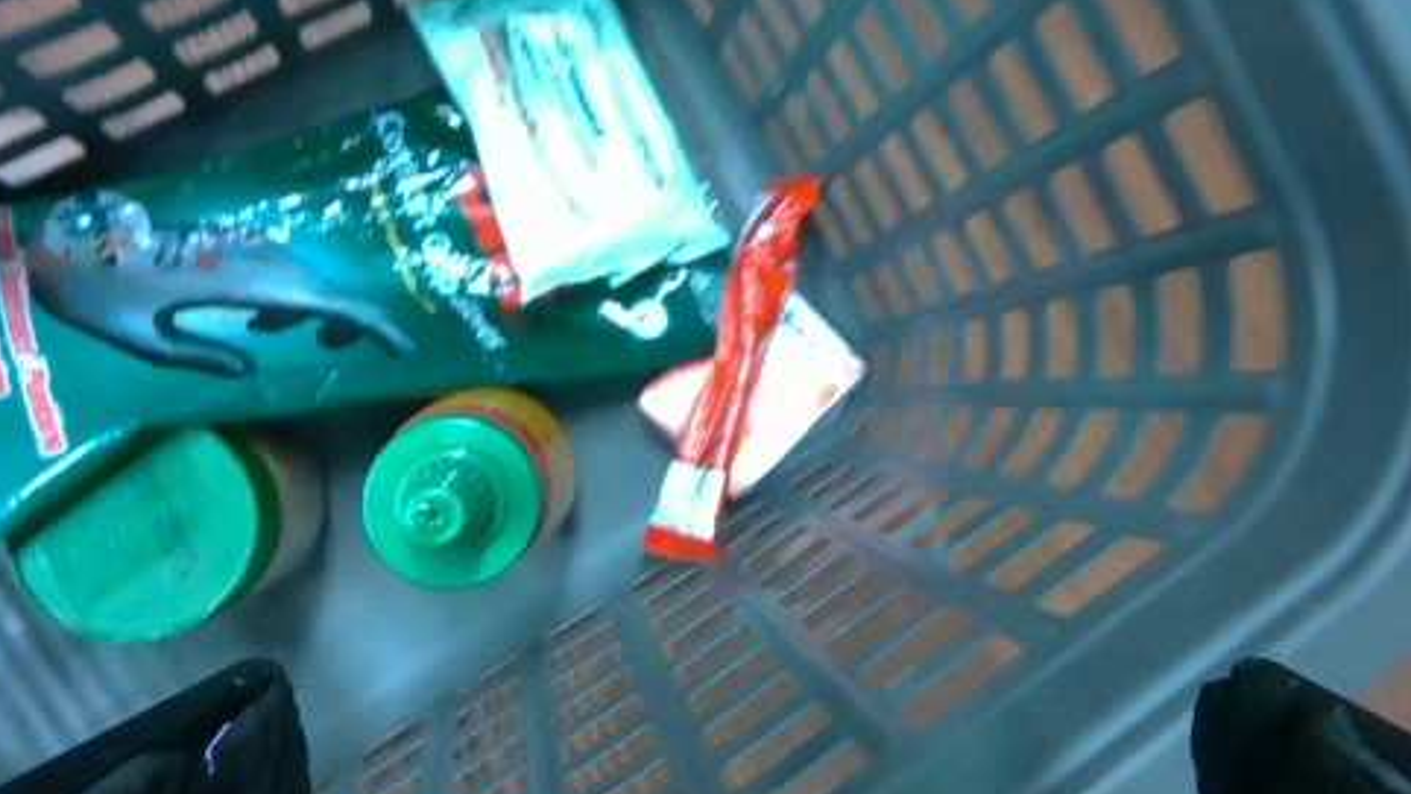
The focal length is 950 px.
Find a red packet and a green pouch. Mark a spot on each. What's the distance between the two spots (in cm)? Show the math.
Red packet: pixel (680, 537), depth ~ 33.5 cm
Green pouch: pixel (276, 282), depth ~ 31.9 cm
Difference across the image ~ 16.1 cm
Depth difference = 33.5 - 31.9 = 1.6 cm
Total distance = sqrt(difference across the image**2 + depth difference**2) = sqrt(16.1**2 + 1.6**2) = 16.2 cm
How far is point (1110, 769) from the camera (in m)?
0.16
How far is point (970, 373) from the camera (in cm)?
31.2
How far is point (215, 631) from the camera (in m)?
0.34
